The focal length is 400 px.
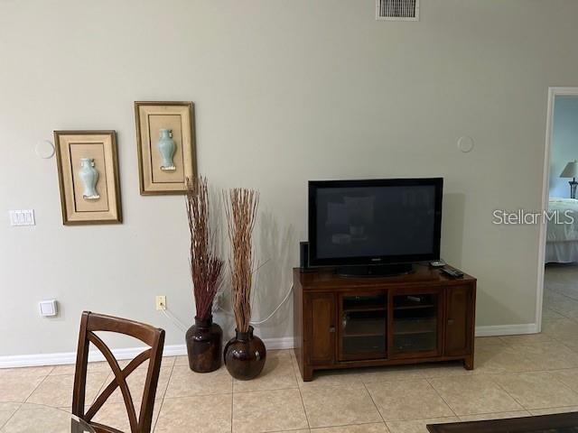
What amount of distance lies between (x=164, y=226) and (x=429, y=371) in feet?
7.04

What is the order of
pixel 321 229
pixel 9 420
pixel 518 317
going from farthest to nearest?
pixel 518 317
pixel 321 229
pixel 9 420

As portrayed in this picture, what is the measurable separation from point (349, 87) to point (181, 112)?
124 cm

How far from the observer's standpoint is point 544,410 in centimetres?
233

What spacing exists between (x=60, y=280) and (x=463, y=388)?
2.88 meters

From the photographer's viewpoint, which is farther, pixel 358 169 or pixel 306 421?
pixel 358 169

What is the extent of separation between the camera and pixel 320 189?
2727 millimetres

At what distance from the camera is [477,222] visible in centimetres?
322

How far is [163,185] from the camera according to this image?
9.50ft

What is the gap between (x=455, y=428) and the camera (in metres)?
1.30

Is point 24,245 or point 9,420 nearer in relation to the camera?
point 9,420

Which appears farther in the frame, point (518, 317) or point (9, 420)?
point (518, 317)

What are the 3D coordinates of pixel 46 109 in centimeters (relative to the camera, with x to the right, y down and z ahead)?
(-167, -74, 277)

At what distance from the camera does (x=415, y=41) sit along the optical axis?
9.81 feet

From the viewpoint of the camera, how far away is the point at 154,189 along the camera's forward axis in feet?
9.50

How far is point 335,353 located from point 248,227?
3.36 ft

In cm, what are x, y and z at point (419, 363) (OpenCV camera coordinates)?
(92, 103, 283)

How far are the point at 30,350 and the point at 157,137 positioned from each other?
5.99 feet

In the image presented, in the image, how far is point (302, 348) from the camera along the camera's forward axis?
105 inches

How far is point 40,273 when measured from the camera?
2.90 m

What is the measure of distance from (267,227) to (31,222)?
168 cm

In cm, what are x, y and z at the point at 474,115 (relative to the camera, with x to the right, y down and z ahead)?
(144, -79, 312)

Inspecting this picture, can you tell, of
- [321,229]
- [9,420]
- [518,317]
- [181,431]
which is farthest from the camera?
[518,317]
